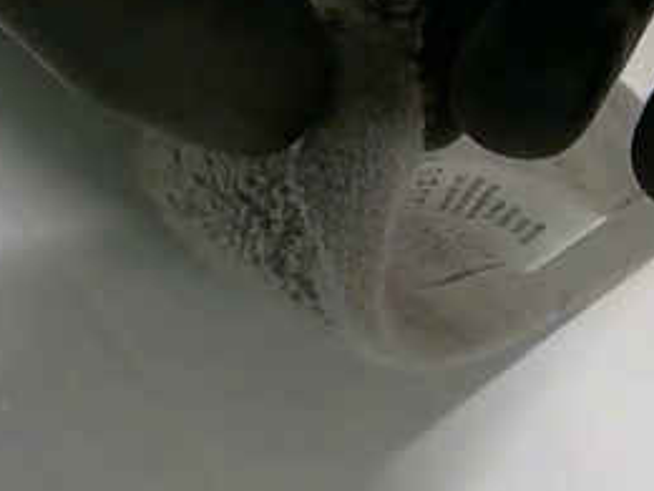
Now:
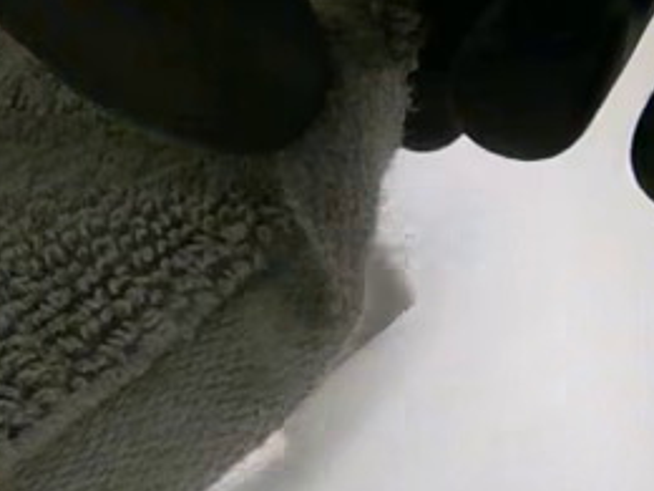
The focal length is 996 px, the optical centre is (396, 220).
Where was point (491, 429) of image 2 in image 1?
out of view
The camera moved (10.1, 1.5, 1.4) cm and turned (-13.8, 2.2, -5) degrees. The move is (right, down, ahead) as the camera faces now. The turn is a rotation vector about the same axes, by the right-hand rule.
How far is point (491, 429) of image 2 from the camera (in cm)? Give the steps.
Match in image 1: out of view, so can't triangulate
Depth ≈ 29.3 cm
